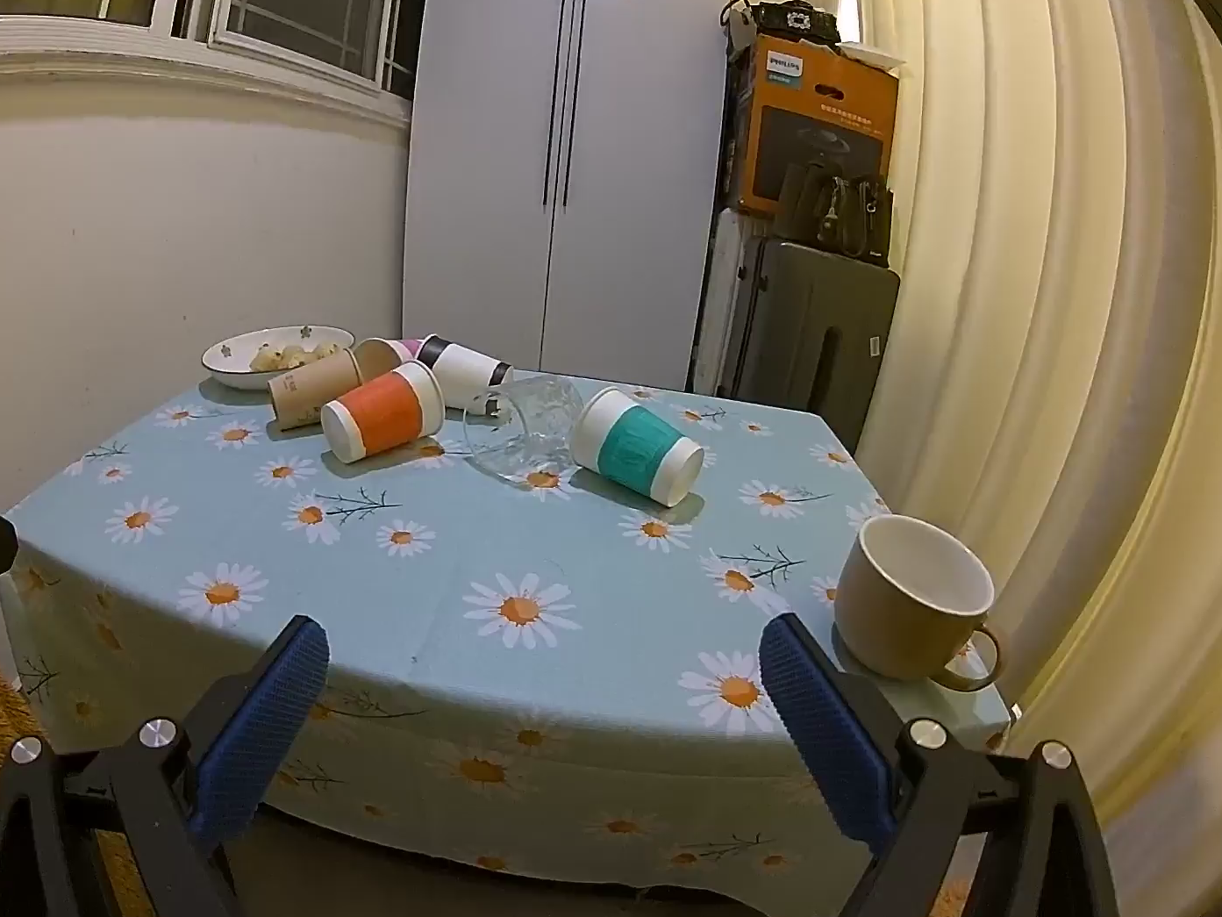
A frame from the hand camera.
What's the camera depth reading for the teal-sleeved cup seen at <622, 440> (cm)? Roughly 41 cm.
Compute the real length of the teal-sleeved cup seen at <622, 440>. (in cm) Approximately 10 cm.
Could a parallel gripper set to 10 cm close around the orange-sleeved cup seen at <397, 408>? Answer yes or no. yes
width of the teal-sleeved cup seen at <622, 440> (cm)? It measures about 6 cm.
Estimate the physical length of the orange-sleeved cup seen at <397, 408> from the picture. (in cm) 11 cm.
Distance between the brown paper cup seen at <300, 392> and the tan mug seen at <904, 613> please
(in cm) I get 50 cm.
